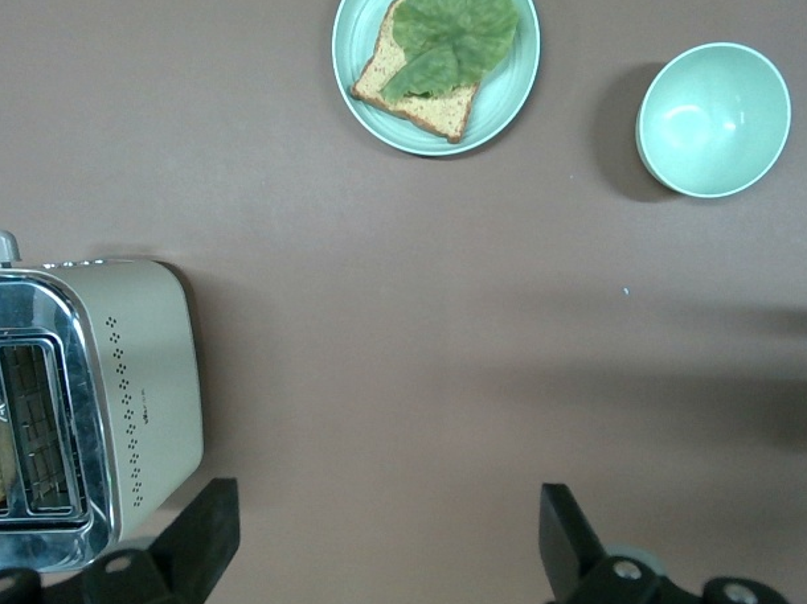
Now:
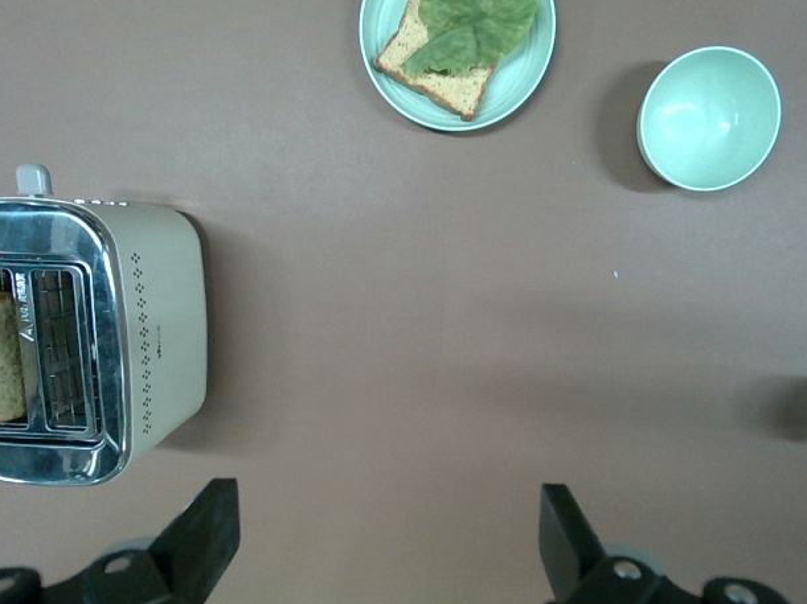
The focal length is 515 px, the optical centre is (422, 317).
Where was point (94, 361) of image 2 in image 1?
[73, 437]
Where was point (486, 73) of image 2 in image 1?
[470, 91]
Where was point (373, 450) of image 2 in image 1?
[384, 495]
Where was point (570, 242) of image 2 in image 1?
[575, 261]
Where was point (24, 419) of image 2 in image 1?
[4, 504]
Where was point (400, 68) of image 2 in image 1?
[378, 94]
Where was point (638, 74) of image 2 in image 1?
[632, 79]
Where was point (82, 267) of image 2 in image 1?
[52, 339]
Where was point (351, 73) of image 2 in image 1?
[328, 103]
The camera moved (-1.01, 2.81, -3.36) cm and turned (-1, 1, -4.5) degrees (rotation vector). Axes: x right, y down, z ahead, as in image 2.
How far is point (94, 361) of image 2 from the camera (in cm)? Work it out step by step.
In image 1: (73, 437)
Lens distortion: small
Without the rotation = (73, 437) rotated by (1, -1, 4.5) degrees = (53, 401)
Parallax in x = 53 - 94 = -41 px
Pixels from centre = 53 - 422 = -369 px
Depth = (focal length × move right - pixels from centre × move ahead) / parallax = (515 × (-1.01) - (-369) × (-3.36)) / (-41) = (-520.15 - 1239.84) / (-41) = -1759.99 / (-41) = 42.9 cm
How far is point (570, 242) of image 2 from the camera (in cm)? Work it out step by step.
In image 1: (575, 261)
Lens distortion: small
Without the rotation = (575, 261) rotated by (1, -1, 4.5) degrees = (570, 264)
Parallax in y = 264 - 242 = 22 px
Pixels from centre = 264 - 317 = -53 px
Depth = (focal length × move down - pixels from centre × move ahead) / parallax = (515 × 2.81 - (-53) × (-3.36)) / 22 = (1447.15 - 178.08) / 22 = 1269.07 / 22 = 57.7 cm
